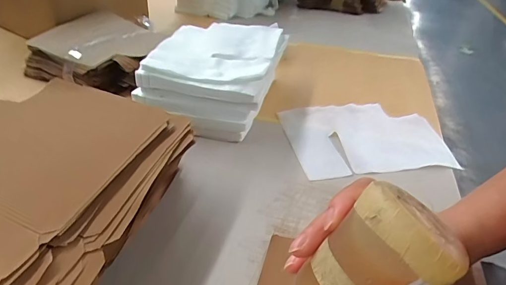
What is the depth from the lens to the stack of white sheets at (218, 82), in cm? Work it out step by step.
Opposite edges: (134, 78), (274, 78)
Actual size across the line of sight: about 24.0 cm
Size in the image = 274 - 134 = 140 px
Focal length: about 350 px
Depth = focal length * actual size / size in the image = 350 * 24.0 / 140 = 60.0 cm
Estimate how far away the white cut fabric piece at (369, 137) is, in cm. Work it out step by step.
Opposite edges: (278, 114), (461, 169)
Actual size across the line of sight: about 29.6 cm
Size in the image = sqrt((461 - 278)^2 + (169 - 114)^2) = 191 px
Depth = focal length * actual size / size in the image = 350 * 29.6 / 191 = 54.2 cm
